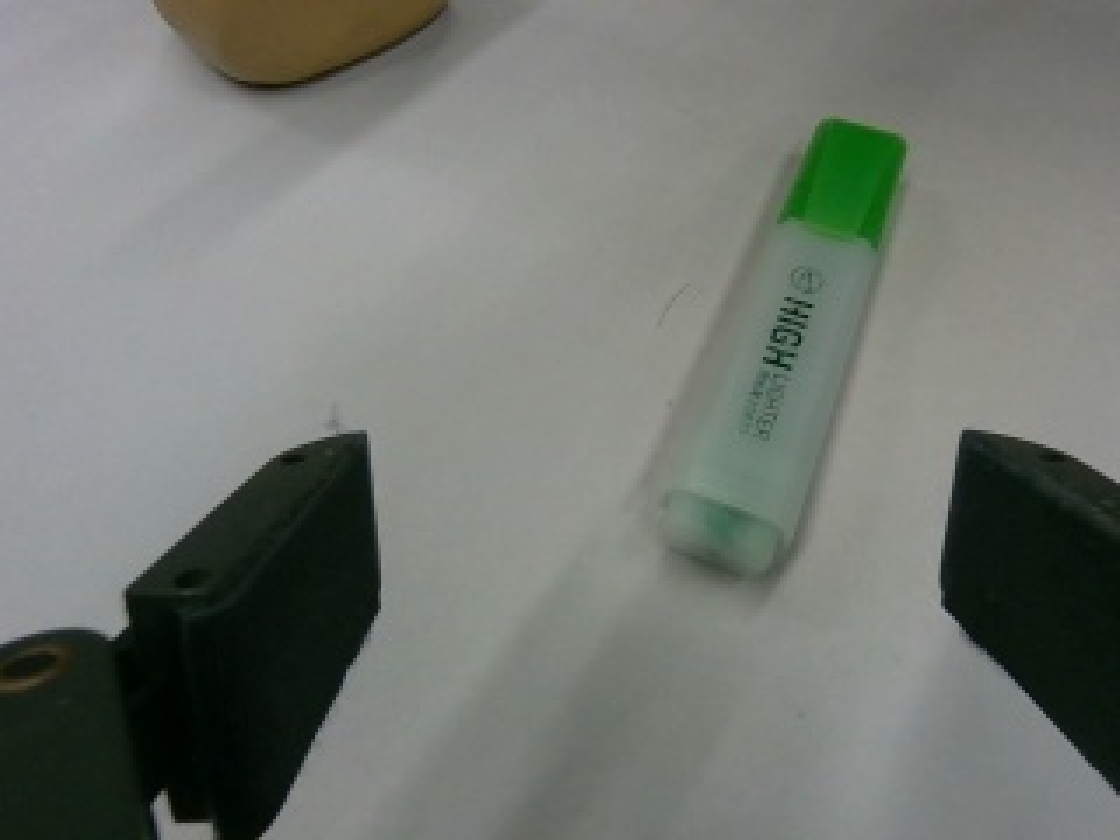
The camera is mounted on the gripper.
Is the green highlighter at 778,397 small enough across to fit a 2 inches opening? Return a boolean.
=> True
